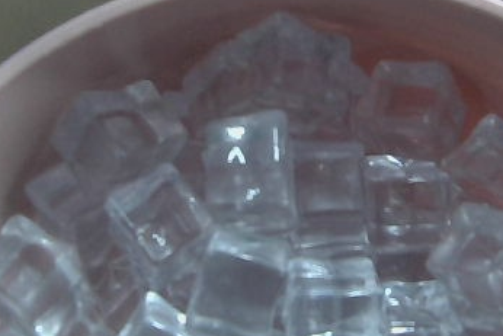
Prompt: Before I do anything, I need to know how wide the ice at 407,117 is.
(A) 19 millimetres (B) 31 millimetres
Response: B

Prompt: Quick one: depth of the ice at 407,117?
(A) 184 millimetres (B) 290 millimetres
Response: A

